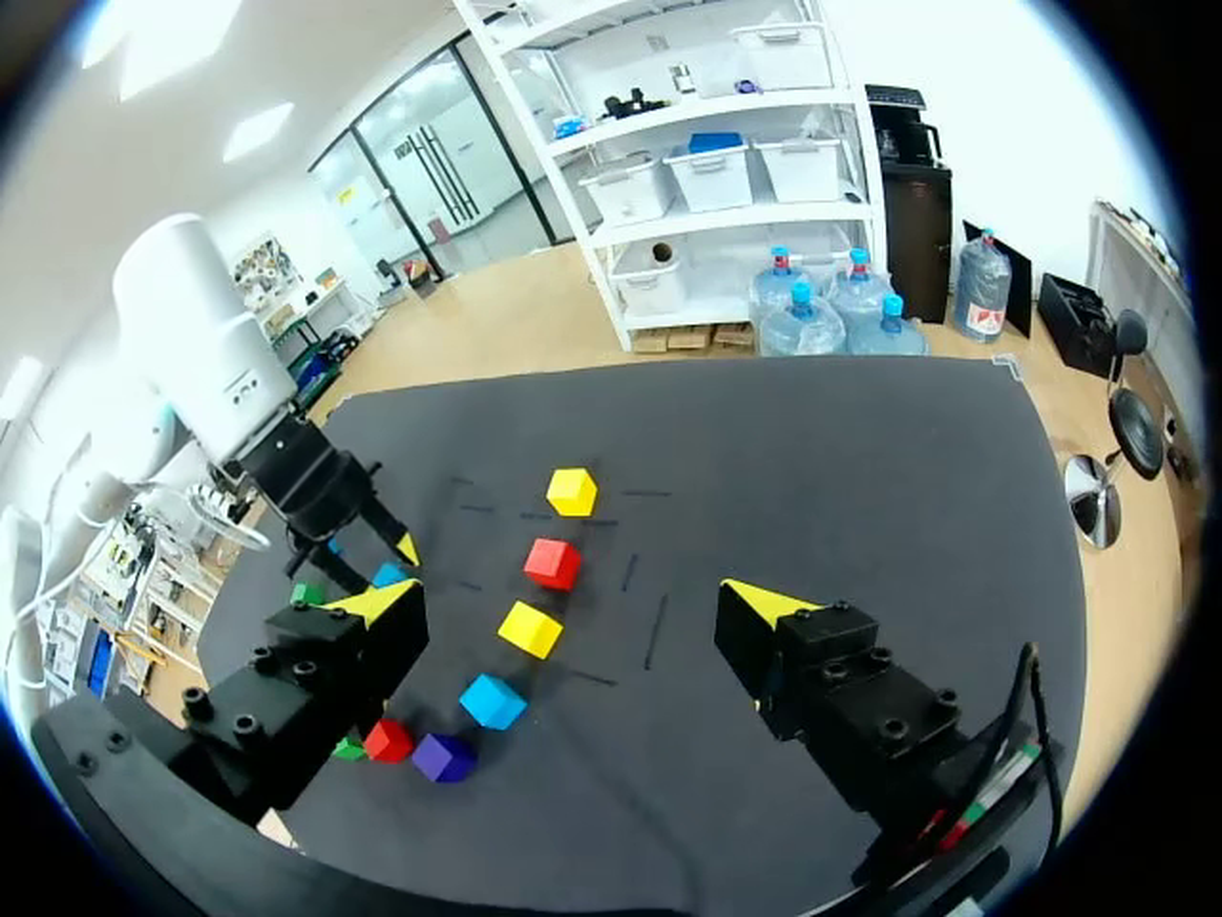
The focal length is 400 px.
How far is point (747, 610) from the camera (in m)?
0.09
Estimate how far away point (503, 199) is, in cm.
341.1
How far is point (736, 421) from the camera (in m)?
0.36
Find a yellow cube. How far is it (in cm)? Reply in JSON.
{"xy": [527, 629], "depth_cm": 26.6}
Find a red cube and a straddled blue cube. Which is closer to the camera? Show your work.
Red cube: pixel (554, 562), depth ≈ 29.7 cm
Straddled blue cube: pixel (489, 698), depth ≈ 23.6 cm
Depths: 23.6 < 29.7
Answer: straddled blue cube
